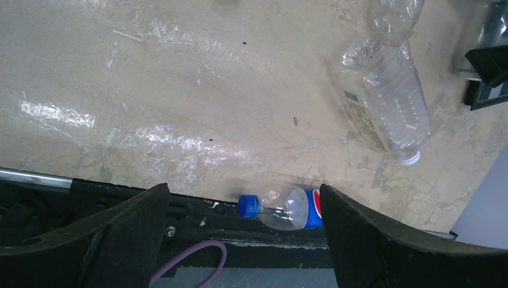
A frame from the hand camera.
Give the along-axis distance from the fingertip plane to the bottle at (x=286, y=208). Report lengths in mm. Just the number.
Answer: 96
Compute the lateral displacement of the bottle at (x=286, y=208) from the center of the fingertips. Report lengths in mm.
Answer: 49 right
